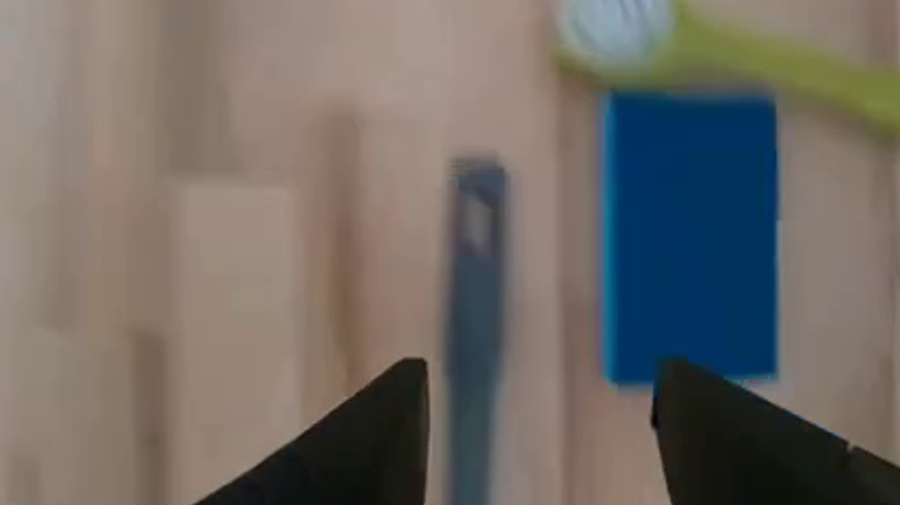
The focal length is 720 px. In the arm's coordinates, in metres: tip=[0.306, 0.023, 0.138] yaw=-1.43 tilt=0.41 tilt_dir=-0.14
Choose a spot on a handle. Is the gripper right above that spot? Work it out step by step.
Handle: pixel (479, 199)
Going straight down, the gripper lands at: (465, 343)
Gap right in the picture: about 0.005 m
Gap up in the picture: about 0.052 m
Picture right, in the arm's axes = (cos(yaw), sin(yaw)) = (cos(-1.43), sin(-1.43)) = (0.140, -0.990)
Picture up, in the arm's axes = (-sin(yaw), cos(yaw)) = (0.990, 0.140)
Move = gap right * picture right + gap up * picture up = 0.005 * (0.140, -0.990) + 0.052 * (0.990, 0.140) = (0.052, 0.002) m
Goal = tip + move = (0.306, 0.023) + (0.052, 0.002) = (0.358, 0.025) m
Length of the move = sqrt(0.052^2 + 0.002^2) = 0.052 m
Lined up (within 0.02 m)? 0.052 >= 0.02, so no
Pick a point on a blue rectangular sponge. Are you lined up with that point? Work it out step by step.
Blue rectangular sponge: pixel (689, 144)
Going straight down, the gripper lands at: (465, 343)
Gap right in the picture: about 0.080 m
Gap up in the picture: about 0.071 m
Picture right, in the arm's axes = (cos(yaw), sin(yaw)) = (cos(-1.43), sin(-1.43)) = (0.140, -0.990)
Picture up, in the arm's axes = (-sin(yaw), cos(yaw)) = (0.990, 0.140)
Move = gap right * picture right + gap up * picture up = 0.080 * (0.140, -0.990) + 0.071 * (0.990, 0.140) = (0.081, -0.069) m
Goal = tip + move = (0.306, 0.023) + (0.081, -0.069) = (0.387, -0.046) m
Length of the move = sqrt(0.081^2 + (-0.069)^2) = 0.106 m
Lined up (within 0.02 m)? 0.106 >= 0.02, so no
